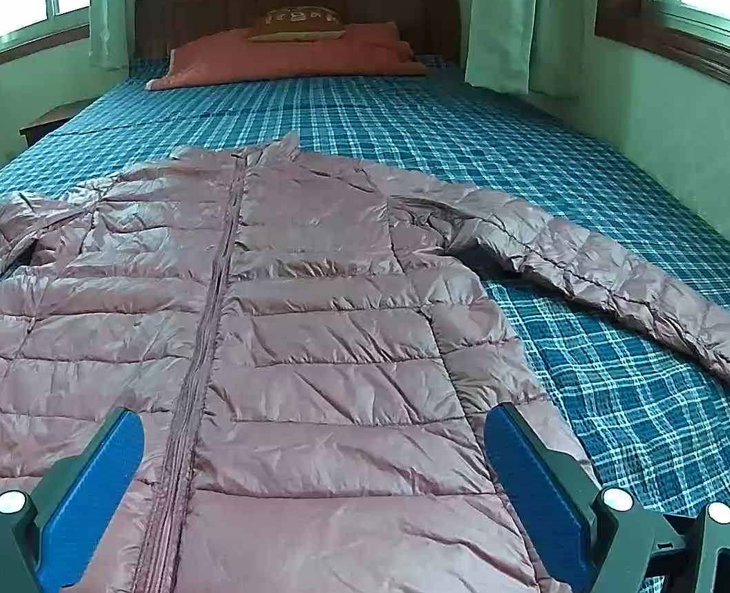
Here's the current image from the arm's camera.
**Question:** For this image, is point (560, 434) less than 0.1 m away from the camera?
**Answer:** No.

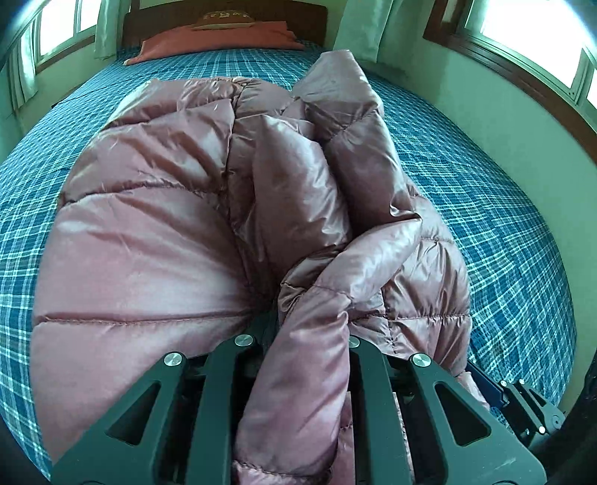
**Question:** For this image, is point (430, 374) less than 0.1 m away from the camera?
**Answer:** Yes.

